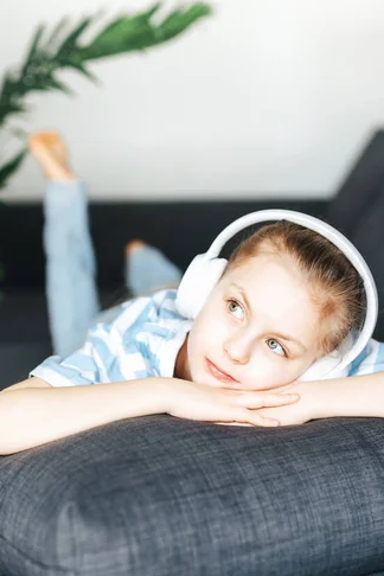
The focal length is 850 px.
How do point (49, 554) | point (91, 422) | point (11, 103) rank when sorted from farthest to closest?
1. point (11, 103)
2. point (91, 422)
3. point (49, 554)

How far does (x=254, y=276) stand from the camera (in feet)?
3.83

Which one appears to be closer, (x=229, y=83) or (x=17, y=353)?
(x=17, y=353)

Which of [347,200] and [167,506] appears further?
[347,200]

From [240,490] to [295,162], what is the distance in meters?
2.03

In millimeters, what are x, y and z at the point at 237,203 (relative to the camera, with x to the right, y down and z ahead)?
(138, -256, 2575)

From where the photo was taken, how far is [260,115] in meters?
2.78

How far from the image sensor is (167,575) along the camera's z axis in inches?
33.6

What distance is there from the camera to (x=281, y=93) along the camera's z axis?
2.76m

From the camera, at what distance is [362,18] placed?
2670 millimetres

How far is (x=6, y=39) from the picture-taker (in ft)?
9.00

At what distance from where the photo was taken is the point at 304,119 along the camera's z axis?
2781 mm

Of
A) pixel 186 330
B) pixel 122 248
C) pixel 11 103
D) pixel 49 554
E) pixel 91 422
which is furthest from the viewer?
pixel 122 248

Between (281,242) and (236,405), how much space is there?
0.25m

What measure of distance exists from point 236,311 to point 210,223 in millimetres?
1410

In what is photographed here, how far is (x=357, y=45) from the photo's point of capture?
2.70 metres

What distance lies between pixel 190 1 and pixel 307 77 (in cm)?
44

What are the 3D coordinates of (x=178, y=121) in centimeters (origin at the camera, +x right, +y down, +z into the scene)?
(-4, -55, 280)

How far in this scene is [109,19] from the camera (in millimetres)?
2693

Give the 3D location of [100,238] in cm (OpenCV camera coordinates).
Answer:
(-28, -15, 260)

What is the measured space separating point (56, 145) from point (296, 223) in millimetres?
989

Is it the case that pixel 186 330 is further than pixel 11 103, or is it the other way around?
pixel 11 103

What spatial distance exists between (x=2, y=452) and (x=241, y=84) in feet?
6.34
